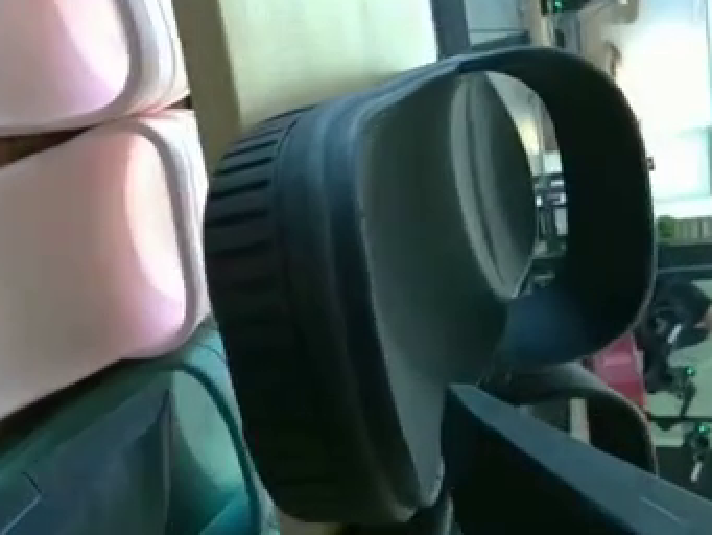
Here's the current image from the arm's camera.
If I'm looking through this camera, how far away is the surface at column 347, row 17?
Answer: I'd estimate 0.212 m.
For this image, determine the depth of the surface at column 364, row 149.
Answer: About 0.129 m from the camera.
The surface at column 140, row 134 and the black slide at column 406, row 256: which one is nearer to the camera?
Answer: Looks like the black slide at column 406, row 256.
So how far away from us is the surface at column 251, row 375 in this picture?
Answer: Roughly 0.112 m.
